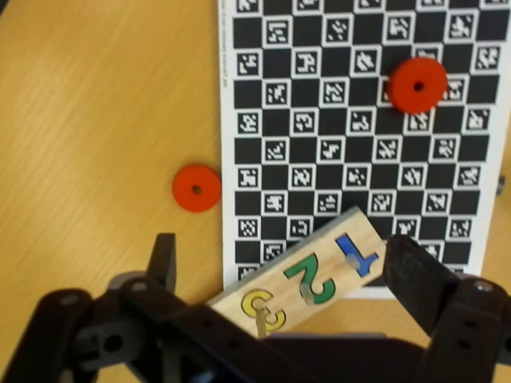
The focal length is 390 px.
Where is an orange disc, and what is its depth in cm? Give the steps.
Pixel: (196, 180)
Edge pixels: (172, 188), (221, 188)
Apparent span = 221 - 172 = 49 px
Physical span ≈ 3.6 cm
Depth = focal length * physical span / apparent span = 390 * 3.6 / 49 = 28.7 cm
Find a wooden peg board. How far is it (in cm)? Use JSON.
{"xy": [314, 265], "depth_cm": 29.4}
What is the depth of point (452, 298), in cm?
10.6
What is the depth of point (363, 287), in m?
0.311
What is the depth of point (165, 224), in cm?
31.0
